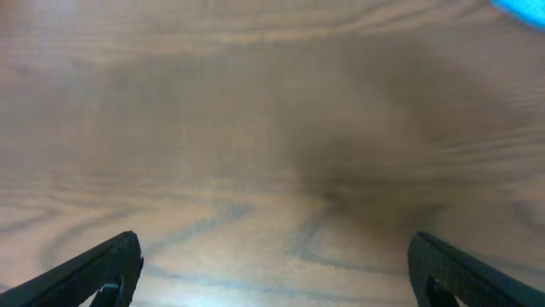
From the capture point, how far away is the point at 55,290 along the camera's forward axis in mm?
64

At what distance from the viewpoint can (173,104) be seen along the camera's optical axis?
29.8 centimetres

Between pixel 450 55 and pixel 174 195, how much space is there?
0.297 metres

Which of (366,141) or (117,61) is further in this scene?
(117,61)

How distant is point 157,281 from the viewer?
0.775ft

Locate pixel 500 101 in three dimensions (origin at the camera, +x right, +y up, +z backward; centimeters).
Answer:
(20.4, 4.5, -24.2)

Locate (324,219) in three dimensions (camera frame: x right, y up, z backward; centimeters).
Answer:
(4.6, -5.6, -23.3)

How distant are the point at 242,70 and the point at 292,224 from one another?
0.170 m

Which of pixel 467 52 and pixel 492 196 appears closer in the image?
pixel 492 196

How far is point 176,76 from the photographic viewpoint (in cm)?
31.0

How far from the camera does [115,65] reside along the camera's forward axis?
331mm

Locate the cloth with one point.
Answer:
(524, 7)

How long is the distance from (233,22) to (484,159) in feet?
0.947

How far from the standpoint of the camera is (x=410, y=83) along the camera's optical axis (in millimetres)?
262

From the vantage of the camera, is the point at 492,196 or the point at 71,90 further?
the point at 71,90

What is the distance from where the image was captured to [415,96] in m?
0.257

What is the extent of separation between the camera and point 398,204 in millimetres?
227

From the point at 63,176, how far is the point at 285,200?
0.772 feet
